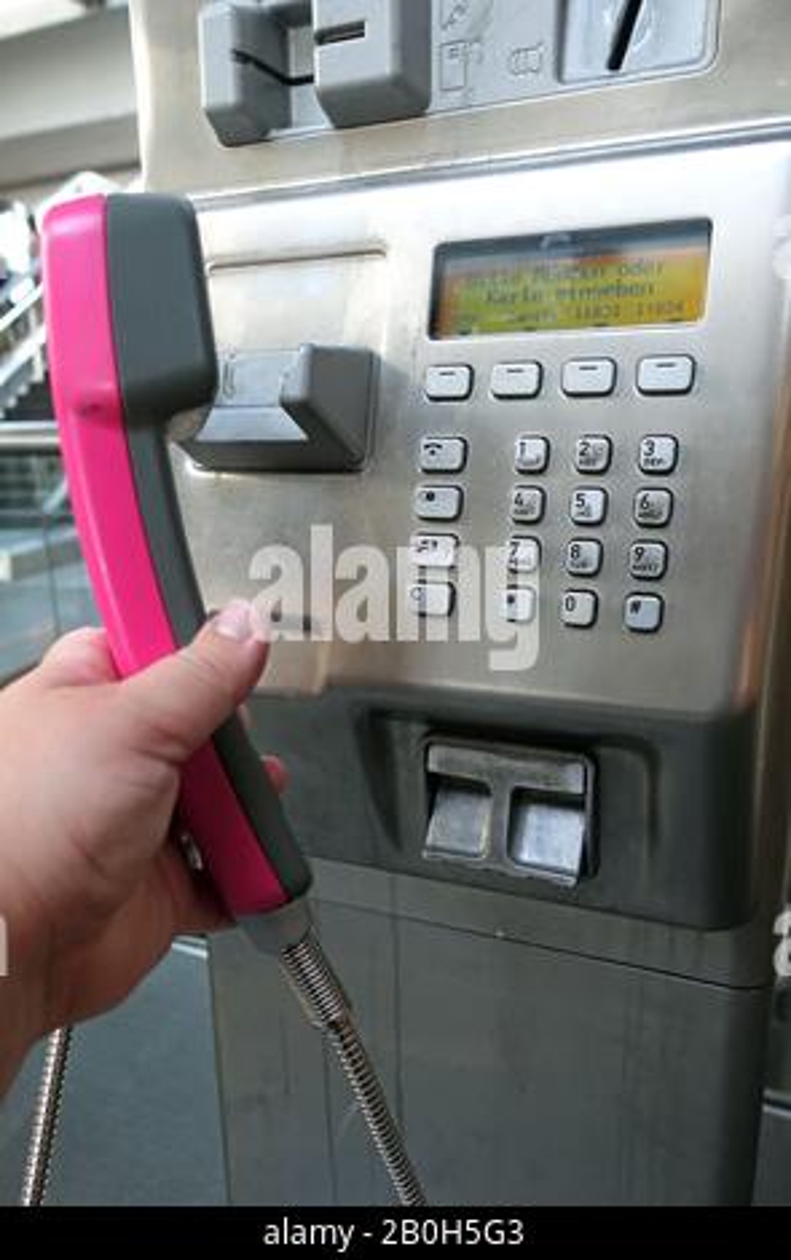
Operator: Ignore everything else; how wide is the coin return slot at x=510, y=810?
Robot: I'd estimate 2.5in.
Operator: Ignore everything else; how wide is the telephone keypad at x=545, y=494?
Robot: I'd estimate 3.8in.
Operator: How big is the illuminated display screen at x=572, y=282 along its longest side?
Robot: close to 3.8in
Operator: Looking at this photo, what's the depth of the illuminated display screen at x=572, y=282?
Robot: It's roughly 19.3in from the lens.
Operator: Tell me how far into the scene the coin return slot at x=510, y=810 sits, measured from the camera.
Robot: Its depth is about 20.7in.
